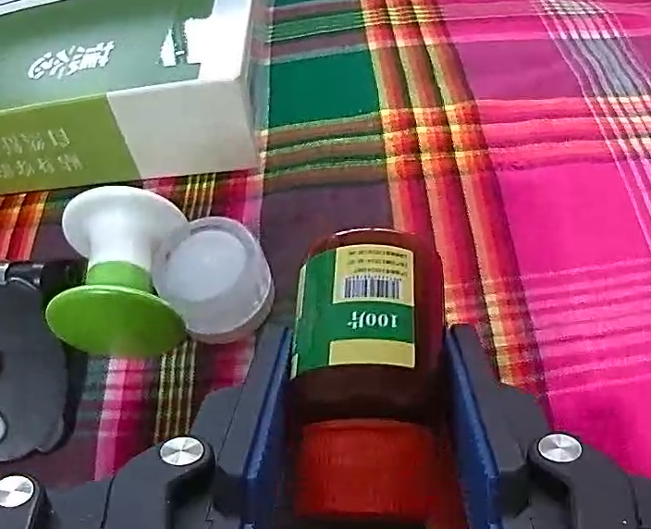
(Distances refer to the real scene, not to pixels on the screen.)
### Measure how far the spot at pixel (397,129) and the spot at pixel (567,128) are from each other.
54 millimeters.

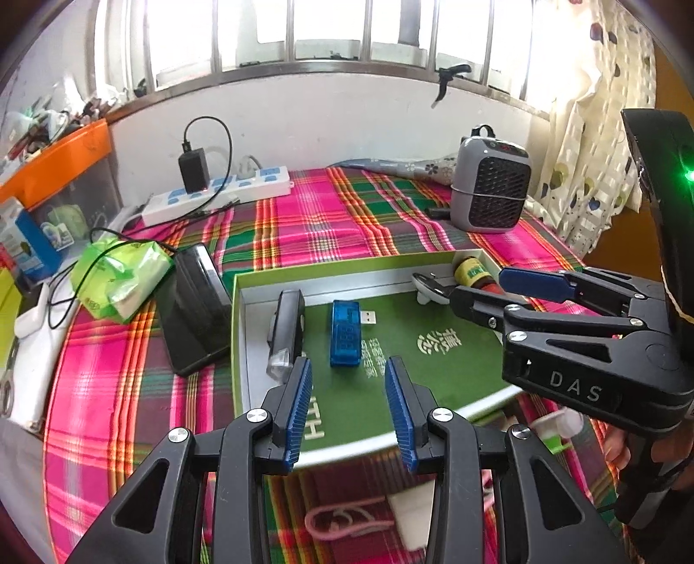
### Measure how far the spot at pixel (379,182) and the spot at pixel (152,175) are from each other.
460 millimeters.

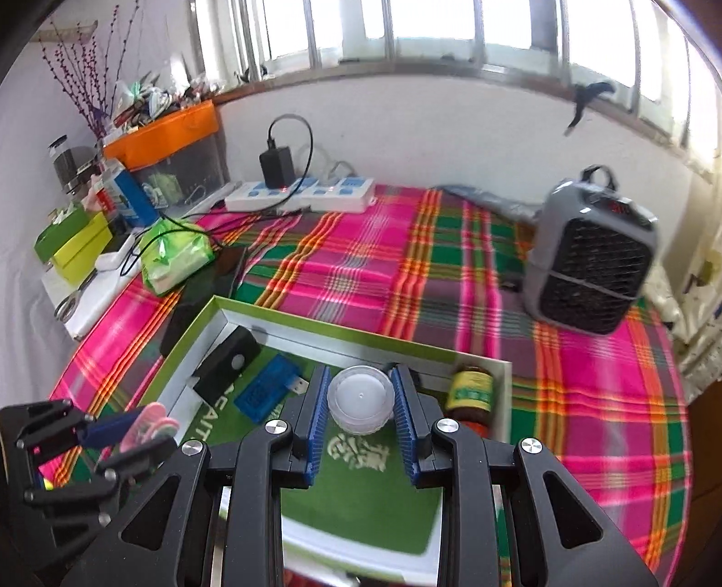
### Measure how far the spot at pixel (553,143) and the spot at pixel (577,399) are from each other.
371 millimeters.

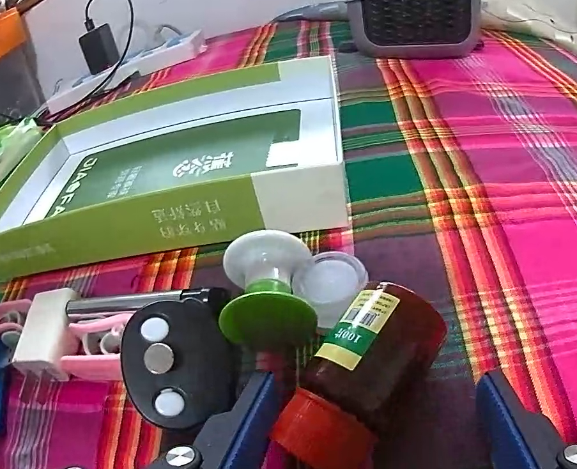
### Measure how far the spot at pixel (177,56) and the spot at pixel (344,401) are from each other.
501 millimeters.

